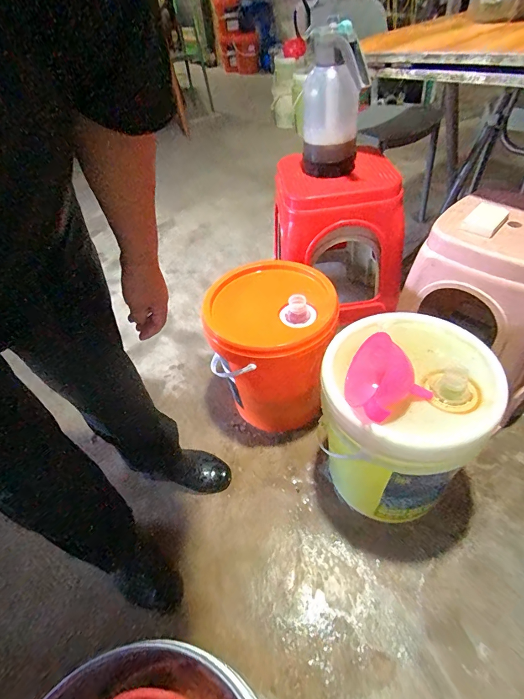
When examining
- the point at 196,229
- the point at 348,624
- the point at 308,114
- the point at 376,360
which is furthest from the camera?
the point at 196,229

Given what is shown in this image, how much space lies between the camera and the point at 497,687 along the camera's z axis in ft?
2.030

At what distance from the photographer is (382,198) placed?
2.943ft

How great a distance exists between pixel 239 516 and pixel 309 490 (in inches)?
6.86

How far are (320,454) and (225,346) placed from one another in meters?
0.391

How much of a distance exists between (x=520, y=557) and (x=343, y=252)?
999mm

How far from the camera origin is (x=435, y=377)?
0.617 m

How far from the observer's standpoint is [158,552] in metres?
0.786

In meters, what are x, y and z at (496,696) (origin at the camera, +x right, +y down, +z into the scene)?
(0.393, 0.581, 0.611)

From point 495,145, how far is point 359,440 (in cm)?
128.8

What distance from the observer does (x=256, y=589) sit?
73.9cm

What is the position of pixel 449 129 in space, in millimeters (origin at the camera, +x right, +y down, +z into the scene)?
(648, -760, 1259)

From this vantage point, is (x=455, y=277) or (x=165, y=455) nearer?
(x=455, y=277)

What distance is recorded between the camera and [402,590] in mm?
721

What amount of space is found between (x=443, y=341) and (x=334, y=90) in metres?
0.592

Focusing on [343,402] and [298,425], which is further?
[298,425]

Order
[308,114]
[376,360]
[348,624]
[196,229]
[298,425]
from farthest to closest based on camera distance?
[196,229]
[298,425]
[308,114]
[348,624]
[376,360]

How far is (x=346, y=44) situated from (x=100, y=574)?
1161 mm

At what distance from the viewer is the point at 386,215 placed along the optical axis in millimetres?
905

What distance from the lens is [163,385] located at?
113.7 cm

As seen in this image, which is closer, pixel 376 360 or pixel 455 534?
pixel 376 360

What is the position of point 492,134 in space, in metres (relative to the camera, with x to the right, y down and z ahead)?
(0.797, -0.743, 1.260)

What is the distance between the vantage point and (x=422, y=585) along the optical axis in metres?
0.725
